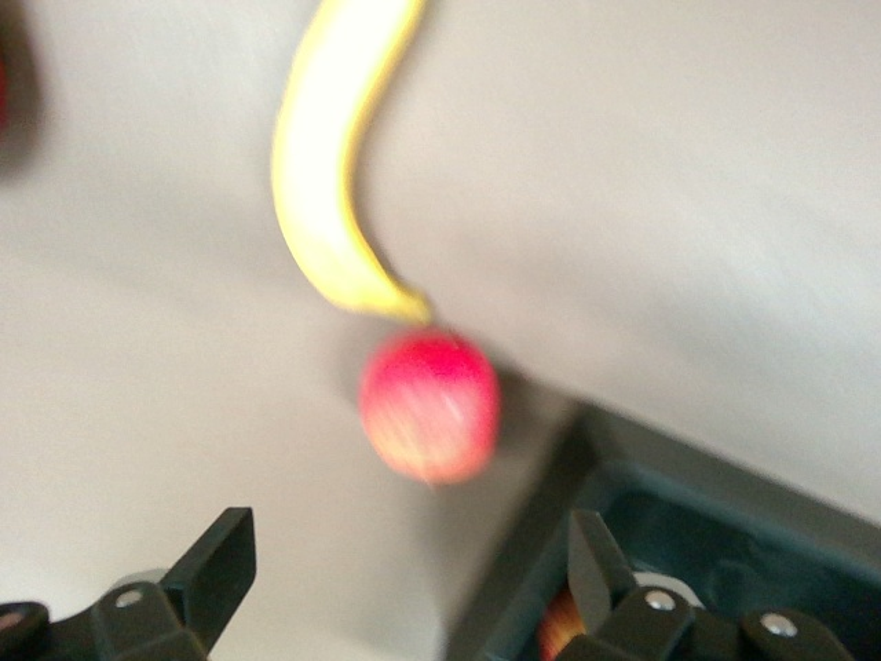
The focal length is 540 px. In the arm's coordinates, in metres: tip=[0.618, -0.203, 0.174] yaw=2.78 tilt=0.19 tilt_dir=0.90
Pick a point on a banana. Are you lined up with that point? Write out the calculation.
Banana: at (355, 40)
Where the gripper would land: (435, 406)
Offset right in the picture ≈ -0.038 m
Offset up in the picture ≈ 0.176 m
Picture right, in the arm's axes = (cos(yaw), sin(yaw)) = (cos(2.78), sin(2.78)) = (-0.935, 0.354)
Picture up, in the arm's axes = (-sin(yaw), cos(yaw)) = (-0.354, -0.935)
Move = offset right × picture right + offset up × picture up = -0.038 × (-0.935, 0.354) + 0.176 × (-0.354, -0.935) = (-0.027, -0.178) m
New position = tip + move = (0.618, -0.203) + (-0.027, -0.178) = (0.591, -0.381) m
Distance to move = √((-0.027)² + (-0.178)²) = 0.180 m
Lined up (within 0.02 m)? 0.180 ≥ 0.02, so no
